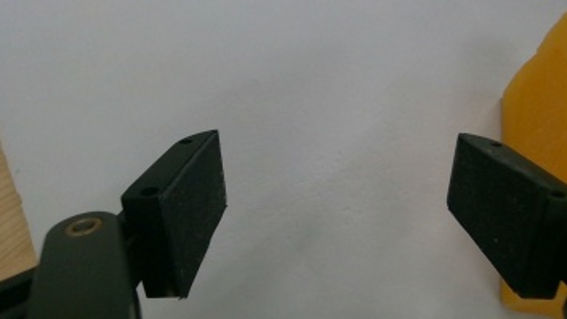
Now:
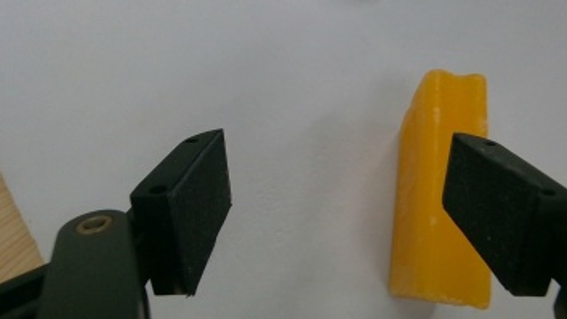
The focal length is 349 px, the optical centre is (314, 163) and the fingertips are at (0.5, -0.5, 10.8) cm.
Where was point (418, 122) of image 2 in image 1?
out of view
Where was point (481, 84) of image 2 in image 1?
out of view
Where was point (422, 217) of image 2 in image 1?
out of view
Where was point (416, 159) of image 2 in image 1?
out of view
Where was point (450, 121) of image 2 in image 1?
out of view
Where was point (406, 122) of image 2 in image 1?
[523, 77]
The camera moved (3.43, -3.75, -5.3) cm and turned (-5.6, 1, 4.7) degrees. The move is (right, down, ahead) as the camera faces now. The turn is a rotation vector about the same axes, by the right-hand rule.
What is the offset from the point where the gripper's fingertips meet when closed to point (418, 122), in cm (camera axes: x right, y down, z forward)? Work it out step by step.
In image 1: out of view, so can't triangulate
Depth ≈ 17.4 cm
Right of the camera = (x − centre x) × depth / focal length = (418 − 314) × 17.4 / 349 = 5.2 cm
Down from the camera = (y − centre y) × depth / focal length = (122 − 163) × 17.4 / 349 = -2.0 cm
From the fingertips = (right, down, depth) − fingertips = (5.2, -2.0, 17.4) − (0.5, -0.5, 10.8) = (4.7, -1.5, 6.6) cm
If I closed now, would that point be between the fingertips? no
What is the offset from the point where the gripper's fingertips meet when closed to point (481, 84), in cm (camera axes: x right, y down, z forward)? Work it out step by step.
In image 1: out of view, so can't triangulate
Depth ≈ 16.6 cm
Right of the camera = (x − centre x) × depth / focal length = (481 − 314) × 16.6 / 349 = 7.9 cm
Down from the camera = (y − centre y) × depth / focal length = (84 − 163) × 16.6 / 349 = -3.8 cm
From the fingertips = (right, down, depth) − fingertips = (7.9, -3.8, 16.6) − (0.5, -0.5, 10.8) = (7.4, -3.3, 5.8) cm
If I closed now, would that point be between the fingertips? no
